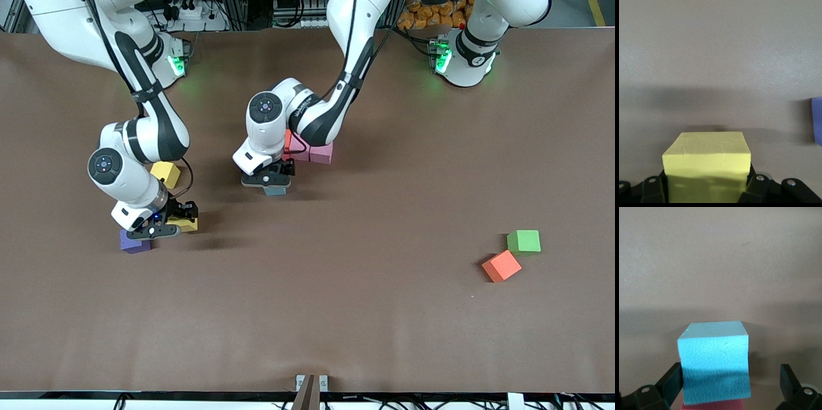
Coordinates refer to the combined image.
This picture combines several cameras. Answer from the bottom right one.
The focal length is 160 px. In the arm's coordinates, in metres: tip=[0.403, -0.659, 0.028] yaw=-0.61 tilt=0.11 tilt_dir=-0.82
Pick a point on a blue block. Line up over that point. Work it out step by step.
Blue block: at (715, 361)
Spot straight below the gripper: (732, 372)
Offset right in the image ≈ -0.014 m
Offset up in the image ≈ 0.022 m
Image right, in the arm's axes = (cos(yaw), sin(yaw)) = (cos(-0.61), sin(-0.61)) = (0.820, -0.573)
Image up, in the arm's axes = (-sin(yaw), cos(yaw)) = (0.573, 0.820)
Move = offset right × image right + offset up × image up = -0.014 × (0.820, -0.573) + 0.022 × (0.573, 0.820) = (0.001, 0.026) m
Target = tip + move = (0.403, -0.659) + (0.001, 0.026) = (0.404, -0.633) m
Distance to move = √(0.001² + 0.026²) = 0.026 m
Already lined up (within 0.02 m)? 0.026 ≥ 0.02, so no
